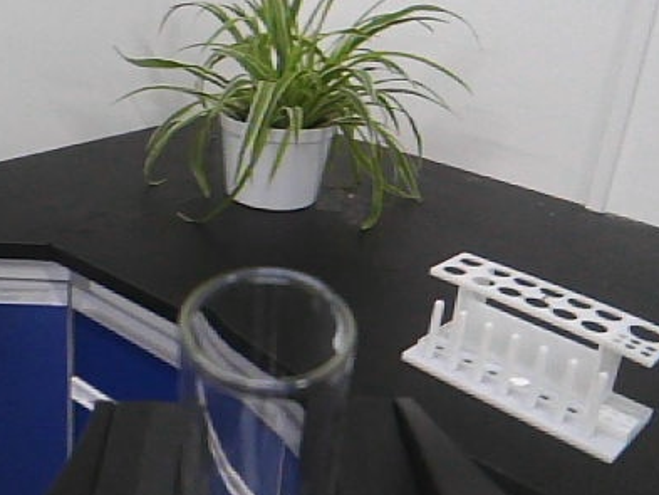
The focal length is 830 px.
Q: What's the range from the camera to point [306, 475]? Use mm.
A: Looks like 93 mm.
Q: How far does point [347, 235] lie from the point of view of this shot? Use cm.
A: 113.9 cm or so.
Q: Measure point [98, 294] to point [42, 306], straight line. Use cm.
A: I get 9.8 cm.
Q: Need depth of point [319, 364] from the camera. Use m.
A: Maybe 0.102 m.
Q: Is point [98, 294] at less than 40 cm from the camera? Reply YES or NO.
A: NO
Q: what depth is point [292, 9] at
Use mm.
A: The camera is 1166 mm from point [292, 9].
